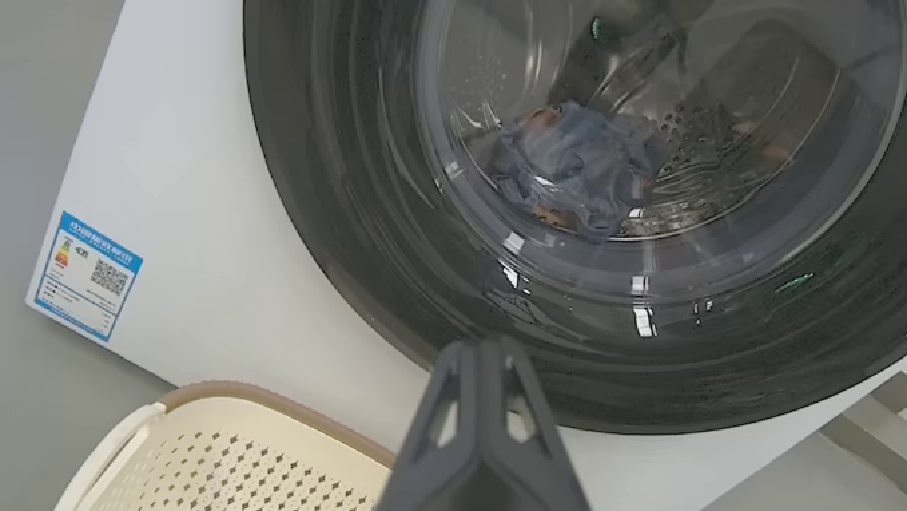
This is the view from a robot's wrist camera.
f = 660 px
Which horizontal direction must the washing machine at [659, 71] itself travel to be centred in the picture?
left
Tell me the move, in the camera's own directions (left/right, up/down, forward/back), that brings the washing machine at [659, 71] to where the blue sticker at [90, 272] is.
left by 41.1cm, down by 12.9cm, forward by 9.4cm
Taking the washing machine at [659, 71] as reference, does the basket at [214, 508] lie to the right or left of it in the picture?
left
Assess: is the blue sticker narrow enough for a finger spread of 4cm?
no
